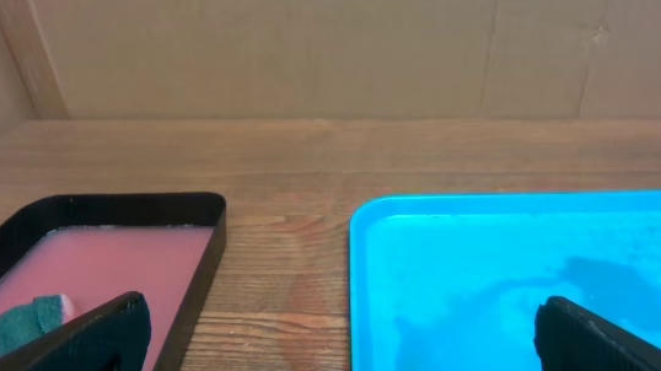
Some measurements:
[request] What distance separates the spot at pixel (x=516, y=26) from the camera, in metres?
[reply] 0.529
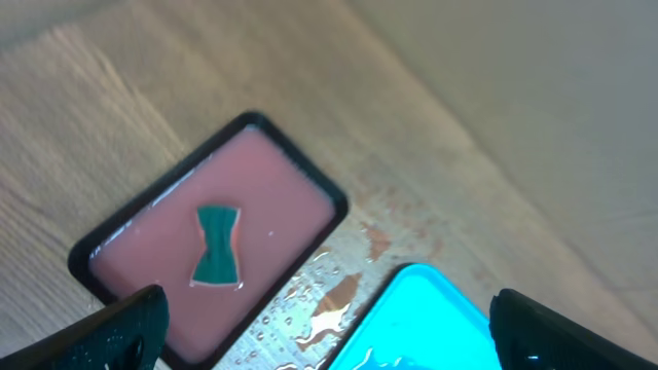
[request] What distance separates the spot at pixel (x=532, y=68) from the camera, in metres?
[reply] 0.452
